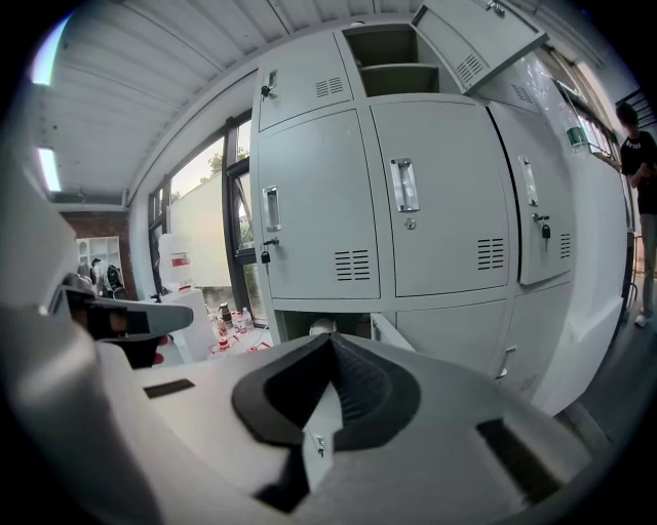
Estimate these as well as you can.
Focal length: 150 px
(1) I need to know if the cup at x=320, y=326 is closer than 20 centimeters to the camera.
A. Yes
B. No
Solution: B.
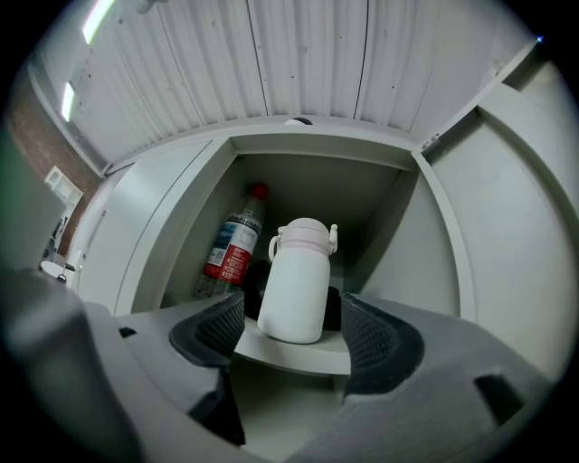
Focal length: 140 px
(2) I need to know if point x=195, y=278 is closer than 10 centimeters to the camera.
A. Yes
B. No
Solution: B.
